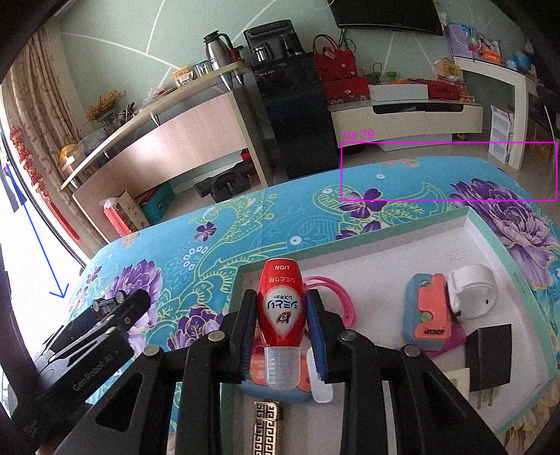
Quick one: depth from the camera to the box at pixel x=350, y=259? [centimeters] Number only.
22.4
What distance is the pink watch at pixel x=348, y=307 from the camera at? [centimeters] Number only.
17.1
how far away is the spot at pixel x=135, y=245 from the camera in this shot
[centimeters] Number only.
40.3
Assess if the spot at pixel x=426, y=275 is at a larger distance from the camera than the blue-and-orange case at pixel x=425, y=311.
yep
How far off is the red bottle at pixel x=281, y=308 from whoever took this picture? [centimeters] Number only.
10.4
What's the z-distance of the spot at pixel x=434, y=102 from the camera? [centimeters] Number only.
89.0
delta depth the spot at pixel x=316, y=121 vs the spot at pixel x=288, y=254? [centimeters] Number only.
80.0
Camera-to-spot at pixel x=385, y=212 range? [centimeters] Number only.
25.6
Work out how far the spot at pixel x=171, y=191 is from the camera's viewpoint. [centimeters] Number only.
162.8
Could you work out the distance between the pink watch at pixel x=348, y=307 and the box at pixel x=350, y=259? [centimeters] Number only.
6.7
